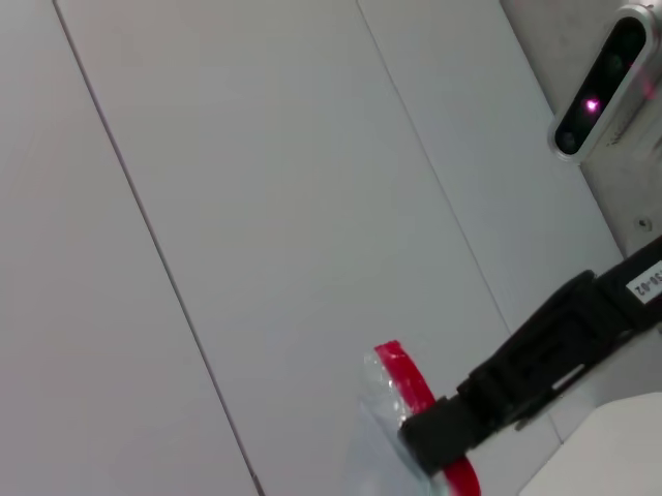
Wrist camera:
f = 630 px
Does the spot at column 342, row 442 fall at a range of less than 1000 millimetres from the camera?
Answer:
Yes
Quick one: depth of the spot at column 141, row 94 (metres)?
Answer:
0.483 metres
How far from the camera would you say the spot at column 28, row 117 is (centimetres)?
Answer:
42.3 centimetres
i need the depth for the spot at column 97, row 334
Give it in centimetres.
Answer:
41.5 centimetres
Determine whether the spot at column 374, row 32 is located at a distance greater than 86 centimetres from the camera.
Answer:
No
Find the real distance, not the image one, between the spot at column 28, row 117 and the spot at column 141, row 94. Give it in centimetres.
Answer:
8.8 centimetres
